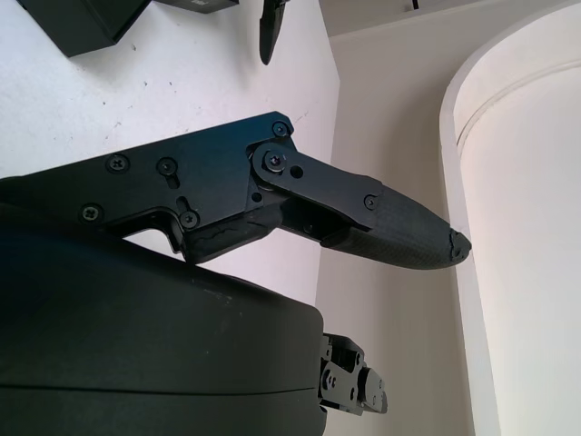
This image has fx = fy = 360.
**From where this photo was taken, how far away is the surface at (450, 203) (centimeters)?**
63.1

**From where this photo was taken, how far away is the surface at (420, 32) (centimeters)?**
94.1

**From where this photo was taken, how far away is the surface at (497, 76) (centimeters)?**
80.5

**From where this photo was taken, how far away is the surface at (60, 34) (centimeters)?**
19.7

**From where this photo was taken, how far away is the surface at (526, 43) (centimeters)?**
76.3

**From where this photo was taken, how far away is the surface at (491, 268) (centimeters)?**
67.8

